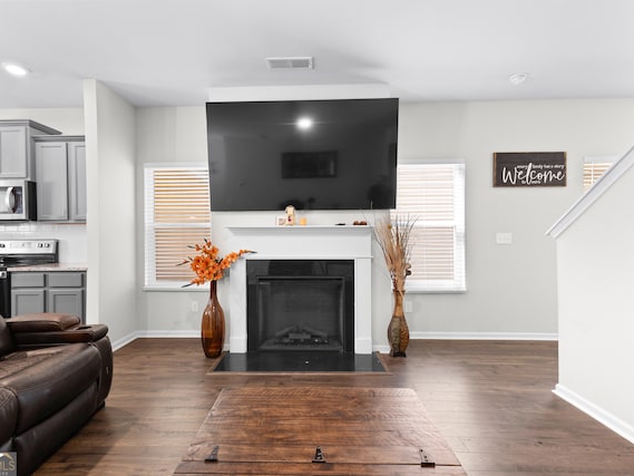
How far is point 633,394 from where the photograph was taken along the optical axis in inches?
89.2

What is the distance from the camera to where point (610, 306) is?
8.02 feet

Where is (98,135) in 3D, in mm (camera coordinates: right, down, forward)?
(-2169, -1018, 3723)

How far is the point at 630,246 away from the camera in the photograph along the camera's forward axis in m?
2.29

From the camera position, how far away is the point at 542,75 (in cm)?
382

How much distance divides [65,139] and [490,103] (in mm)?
4835

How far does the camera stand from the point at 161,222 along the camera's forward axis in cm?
459

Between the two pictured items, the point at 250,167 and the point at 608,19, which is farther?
the point at 250,167

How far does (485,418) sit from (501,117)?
134 inches

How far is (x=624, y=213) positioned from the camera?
233 centimetres

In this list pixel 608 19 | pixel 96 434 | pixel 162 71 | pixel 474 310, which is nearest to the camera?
pixel 96 434

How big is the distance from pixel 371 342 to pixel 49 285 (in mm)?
3315

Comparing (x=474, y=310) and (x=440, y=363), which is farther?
(x=474, y=310)

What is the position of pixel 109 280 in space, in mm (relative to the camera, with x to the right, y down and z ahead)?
(-2154, 440, 3900)

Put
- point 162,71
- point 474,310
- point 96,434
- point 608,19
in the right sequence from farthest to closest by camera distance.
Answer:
point 474,310 → point 162,71 → point 608,19 → point 96,434

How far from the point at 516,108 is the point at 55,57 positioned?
4760mm

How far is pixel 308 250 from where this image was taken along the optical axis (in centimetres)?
389

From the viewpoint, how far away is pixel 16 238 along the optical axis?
4491mm

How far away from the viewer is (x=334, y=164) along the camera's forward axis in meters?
3.92

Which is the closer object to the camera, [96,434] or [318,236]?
[96,434]

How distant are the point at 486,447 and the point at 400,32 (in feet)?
9.49

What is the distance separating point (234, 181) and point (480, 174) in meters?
2.82

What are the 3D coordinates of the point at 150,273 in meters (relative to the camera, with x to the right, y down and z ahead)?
(-2.02, 0.43, 4.58)
